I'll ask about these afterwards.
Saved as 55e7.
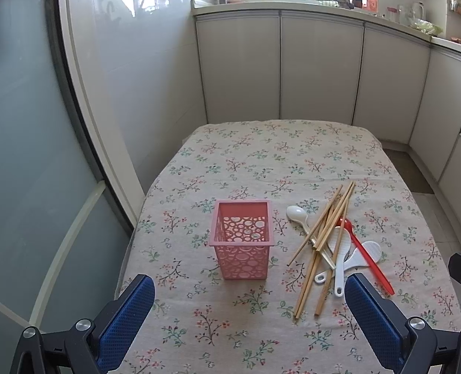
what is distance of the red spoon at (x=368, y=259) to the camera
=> Its depth is about 12.4 in.
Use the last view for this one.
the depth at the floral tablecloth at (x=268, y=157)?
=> 22.6 in or so.
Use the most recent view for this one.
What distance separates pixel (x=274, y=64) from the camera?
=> It's roughly 38.6 in from the lens.
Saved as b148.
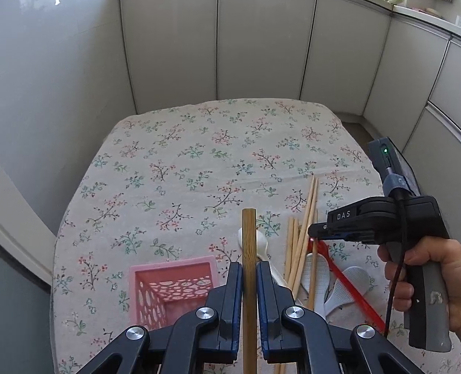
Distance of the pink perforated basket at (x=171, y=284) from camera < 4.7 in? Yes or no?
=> no
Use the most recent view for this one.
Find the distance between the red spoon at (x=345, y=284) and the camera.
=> 10.0 in, roughly.
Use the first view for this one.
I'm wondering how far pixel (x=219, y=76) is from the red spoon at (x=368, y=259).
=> roughly 41.8 in
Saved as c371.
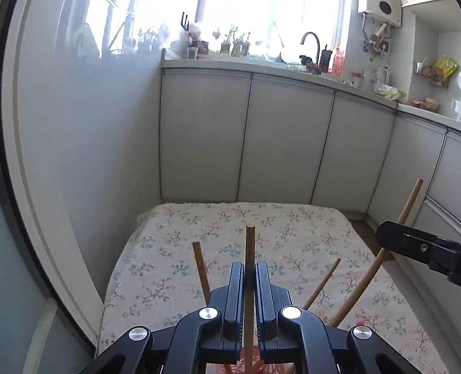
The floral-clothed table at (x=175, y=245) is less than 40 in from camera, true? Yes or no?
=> yes
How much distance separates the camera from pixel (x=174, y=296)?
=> Pixel (x=174, y=296) sits about 14.4 in away.
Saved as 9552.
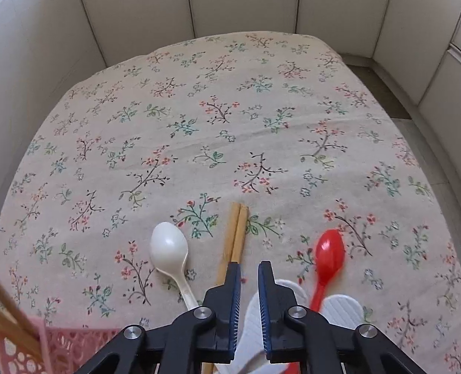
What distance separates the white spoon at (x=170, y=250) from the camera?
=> 7.1 in from the camera.
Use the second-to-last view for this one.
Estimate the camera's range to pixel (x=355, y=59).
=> Maybe 51.4 in.
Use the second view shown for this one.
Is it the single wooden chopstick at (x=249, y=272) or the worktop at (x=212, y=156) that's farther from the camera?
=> The farther one is the worktop.
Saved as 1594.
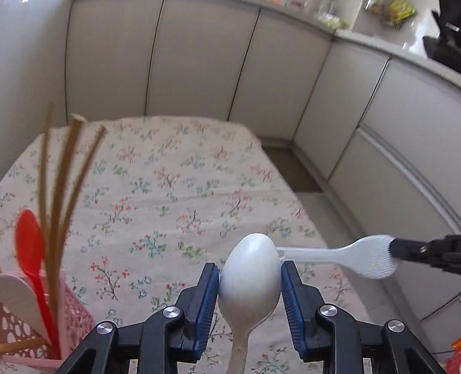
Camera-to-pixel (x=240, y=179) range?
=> It's 17.7 in away.
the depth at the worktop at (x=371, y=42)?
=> 25.7 in from the camera.
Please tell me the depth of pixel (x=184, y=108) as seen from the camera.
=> 39.4 in from the camera.
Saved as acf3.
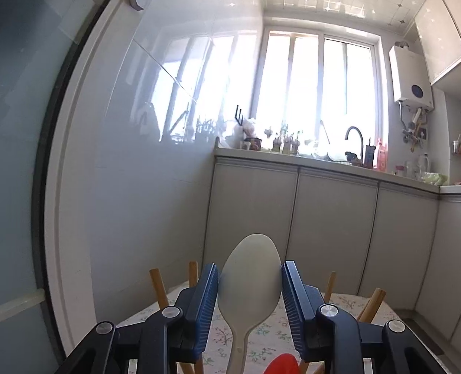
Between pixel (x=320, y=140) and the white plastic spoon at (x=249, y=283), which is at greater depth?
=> The farther one is pixel (x=320, y=140).
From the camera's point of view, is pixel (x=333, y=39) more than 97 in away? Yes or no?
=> no
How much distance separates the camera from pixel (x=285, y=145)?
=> Pixel (x=285, y=145) sits about 63.5 in away.
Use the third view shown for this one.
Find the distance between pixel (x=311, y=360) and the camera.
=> It's about 1.9 in away.
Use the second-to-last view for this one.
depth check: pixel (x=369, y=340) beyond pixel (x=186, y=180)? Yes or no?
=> no
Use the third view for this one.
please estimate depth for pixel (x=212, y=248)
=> Its depth is about 19.7 in.
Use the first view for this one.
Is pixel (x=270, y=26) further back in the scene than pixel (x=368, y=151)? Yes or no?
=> yes
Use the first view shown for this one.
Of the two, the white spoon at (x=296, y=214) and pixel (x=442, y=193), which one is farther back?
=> Pixel (x=442, y=193) is more distant.
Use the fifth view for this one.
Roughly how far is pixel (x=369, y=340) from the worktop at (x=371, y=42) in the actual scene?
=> It comes to 40.1 in.
